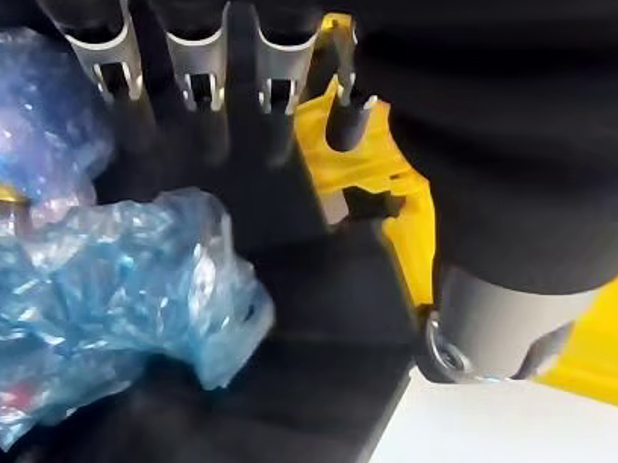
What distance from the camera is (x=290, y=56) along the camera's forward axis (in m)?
0.154

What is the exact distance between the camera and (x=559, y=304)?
0.518 ft

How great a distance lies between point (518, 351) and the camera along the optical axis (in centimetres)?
18.8

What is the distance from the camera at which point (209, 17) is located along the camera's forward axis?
0.458 feet

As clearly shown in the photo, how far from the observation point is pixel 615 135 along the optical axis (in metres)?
0.095

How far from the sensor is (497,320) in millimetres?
172

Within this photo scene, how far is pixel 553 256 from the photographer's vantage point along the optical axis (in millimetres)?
136

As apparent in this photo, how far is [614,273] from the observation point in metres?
0.143

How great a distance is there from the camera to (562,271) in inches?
5.60
